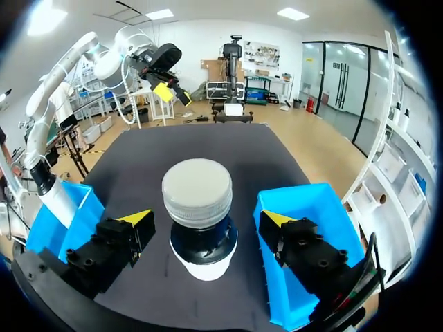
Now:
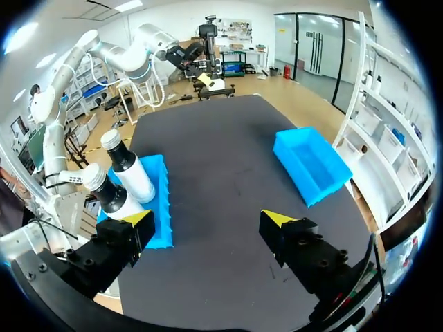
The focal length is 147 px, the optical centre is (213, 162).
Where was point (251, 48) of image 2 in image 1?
[277, 76]
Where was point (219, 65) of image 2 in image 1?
[242, 90]
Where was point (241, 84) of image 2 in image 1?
[262, 113]
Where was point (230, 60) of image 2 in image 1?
[254, 86]
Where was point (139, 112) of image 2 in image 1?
[152, 124]
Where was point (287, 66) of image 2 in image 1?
[311, 99]
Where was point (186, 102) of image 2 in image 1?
[199, 122]
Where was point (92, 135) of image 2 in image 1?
[102, 136]
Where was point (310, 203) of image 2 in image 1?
[273, 316]
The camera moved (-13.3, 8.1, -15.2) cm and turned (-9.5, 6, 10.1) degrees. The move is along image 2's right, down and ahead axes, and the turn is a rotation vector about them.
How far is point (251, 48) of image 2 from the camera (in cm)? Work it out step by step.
Match in image 1: (277, 76)
Lens distortion: too large to triangulate
Estimated depth ≈ 348.4 cm
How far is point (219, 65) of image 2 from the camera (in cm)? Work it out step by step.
Match in image 1: (242, 90)
Lens distortion: too large to triangulate
Estimated depth ≈ 311.3 cm
